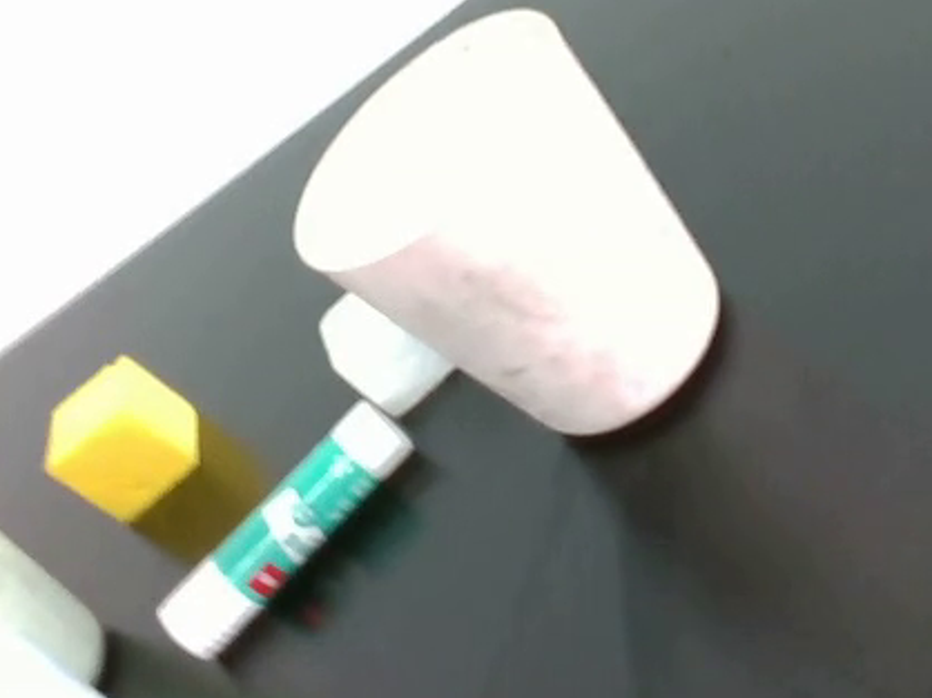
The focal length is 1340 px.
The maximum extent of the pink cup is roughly 9.6 centimetres.
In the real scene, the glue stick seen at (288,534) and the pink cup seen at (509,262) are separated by 12.4 centimetres, point to point.
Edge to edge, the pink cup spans 6.0 centimetres.
